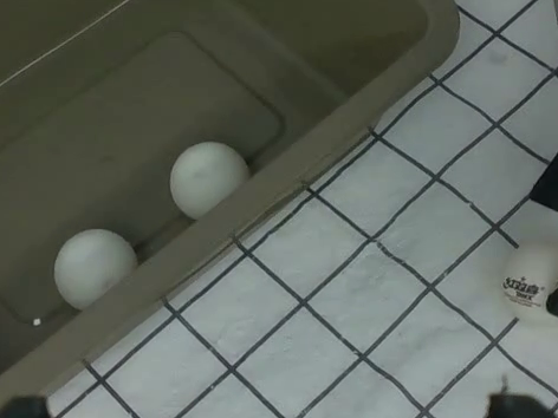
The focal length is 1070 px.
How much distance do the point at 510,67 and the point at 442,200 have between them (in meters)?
0.094

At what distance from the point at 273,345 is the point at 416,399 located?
0.234ft

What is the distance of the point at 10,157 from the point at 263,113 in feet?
0.454

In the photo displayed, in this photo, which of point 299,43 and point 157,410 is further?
point 299,43

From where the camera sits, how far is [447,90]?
58.0 cm

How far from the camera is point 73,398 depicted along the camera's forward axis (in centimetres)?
49.9

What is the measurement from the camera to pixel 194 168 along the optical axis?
523 mm

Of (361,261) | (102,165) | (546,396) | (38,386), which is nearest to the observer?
(38,386)

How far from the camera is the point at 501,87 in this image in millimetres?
580

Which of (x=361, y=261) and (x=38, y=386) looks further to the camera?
(x=361, y=261)

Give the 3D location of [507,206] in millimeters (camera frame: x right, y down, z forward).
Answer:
(115, -2, 542)

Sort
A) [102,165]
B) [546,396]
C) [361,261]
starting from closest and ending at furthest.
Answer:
[546,396]
[361,261]
[102,165]

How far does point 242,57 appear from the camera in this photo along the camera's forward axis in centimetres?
60.0

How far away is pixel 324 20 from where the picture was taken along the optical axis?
0.562m

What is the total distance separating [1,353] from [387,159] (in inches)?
8.58

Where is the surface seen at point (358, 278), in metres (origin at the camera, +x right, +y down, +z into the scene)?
(0.039, 0.034, 0.524)

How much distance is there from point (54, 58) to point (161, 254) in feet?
0.716

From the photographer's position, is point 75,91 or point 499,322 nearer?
point 499,322

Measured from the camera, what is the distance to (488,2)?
0.611 meters

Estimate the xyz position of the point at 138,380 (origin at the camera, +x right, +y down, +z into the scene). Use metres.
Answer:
(-0.066, 0.081, 0.502)

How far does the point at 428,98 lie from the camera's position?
57.8cm

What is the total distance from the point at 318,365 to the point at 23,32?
0.249 metres

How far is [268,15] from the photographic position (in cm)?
59.9
